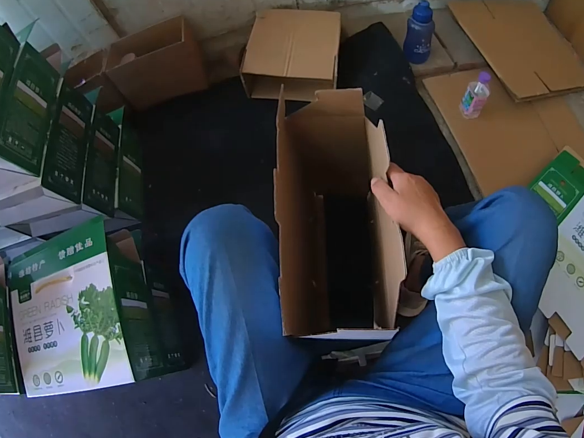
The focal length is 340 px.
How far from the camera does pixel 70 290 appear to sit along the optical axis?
582 millimetres

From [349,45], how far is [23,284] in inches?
43.54

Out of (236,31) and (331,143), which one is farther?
(236,31)

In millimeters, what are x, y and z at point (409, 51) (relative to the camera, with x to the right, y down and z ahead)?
(339, -486, 865)

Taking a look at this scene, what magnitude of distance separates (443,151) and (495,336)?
26.38 inches

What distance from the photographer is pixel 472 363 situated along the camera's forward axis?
30.8cm

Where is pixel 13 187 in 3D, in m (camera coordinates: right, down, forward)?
(-0.575, -0.062, 0.530)

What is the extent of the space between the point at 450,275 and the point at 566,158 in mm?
729

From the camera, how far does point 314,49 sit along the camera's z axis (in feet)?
2.761

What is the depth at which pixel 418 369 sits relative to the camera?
41.2cm

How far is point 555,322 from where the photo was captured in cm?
56.8

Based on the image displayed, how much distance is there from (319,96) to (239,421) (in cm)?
47.2

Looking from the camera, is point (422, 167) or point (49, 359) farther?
point (422, 167)

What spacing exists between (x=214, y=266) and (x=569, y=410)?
2.969ft

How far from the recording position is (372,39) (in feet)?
3.074

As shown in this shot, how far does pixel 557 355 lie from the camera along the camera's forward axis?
1.764ft

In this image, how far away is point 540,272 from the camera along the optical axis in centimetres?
32.3

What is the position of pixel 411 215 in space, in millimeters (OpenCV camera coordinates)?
(137, -3, 380)

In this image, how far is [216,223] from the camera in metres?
0.412

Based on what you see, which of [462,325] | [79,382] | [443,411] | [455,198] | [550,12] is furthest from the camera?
[550,12]

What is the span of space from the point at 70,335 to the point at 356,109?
2.214ft

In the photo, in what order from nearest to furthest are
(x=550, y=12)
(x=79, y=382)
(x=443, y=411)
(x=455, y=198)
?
(x=443, y=411) → (x=79, y=382) → (x=455, y=198) → (x=550, y=12)

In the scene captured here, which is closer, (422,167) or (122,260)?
(122,260)
